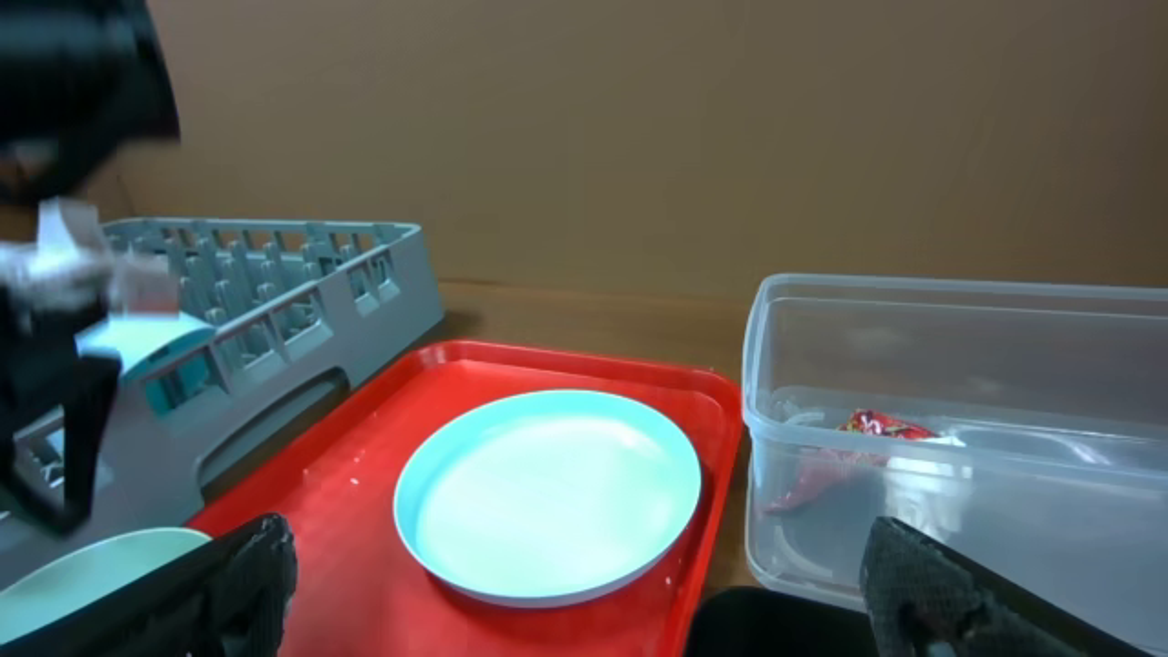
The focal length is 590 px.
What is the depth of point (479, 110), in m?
0.630
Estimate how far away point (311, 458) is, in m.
0.423
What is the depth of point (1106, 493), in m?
0.213
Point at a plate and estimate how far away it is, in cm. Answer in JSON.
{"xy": [550, 486], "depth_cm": 37.7}
